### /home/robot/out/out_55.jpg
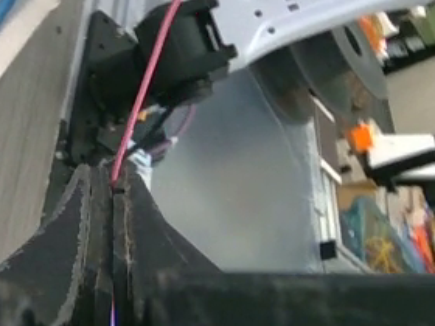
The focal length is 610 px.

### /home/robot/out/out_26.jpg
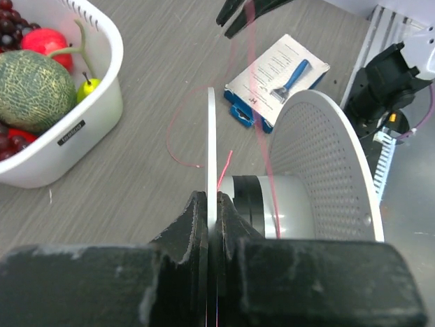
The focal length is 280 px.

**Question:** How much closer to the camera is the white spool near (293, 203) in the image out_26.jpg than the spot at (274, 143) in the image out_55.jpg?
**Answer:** 77.4 cm

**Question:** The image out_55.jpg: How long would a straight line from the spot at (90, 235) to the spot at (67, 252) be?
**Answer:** 0.8 cm

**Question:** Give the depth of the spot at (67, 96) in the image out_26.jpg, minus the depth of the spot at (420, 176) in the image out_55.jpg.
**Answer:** -331.0 cm

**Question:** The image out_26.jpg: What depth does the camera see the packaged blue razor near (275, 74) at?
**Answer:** 51.9 cm

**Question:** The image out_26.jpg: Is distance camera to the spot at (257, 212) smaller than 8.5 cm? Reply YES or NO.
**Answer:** NO

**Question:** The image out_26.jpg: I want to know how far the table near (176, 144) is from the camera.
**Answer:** 48.5 cm

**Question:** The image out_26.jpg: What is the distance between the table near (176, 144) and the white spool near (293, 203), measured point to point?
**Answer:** 34.5 cm

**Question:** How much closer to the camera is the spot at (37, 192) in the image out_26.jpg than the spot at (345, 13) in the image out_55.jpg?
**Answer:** 9.4 cm

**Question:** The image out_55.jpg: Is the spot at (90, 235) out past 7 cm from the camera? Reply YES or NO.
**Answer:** YES

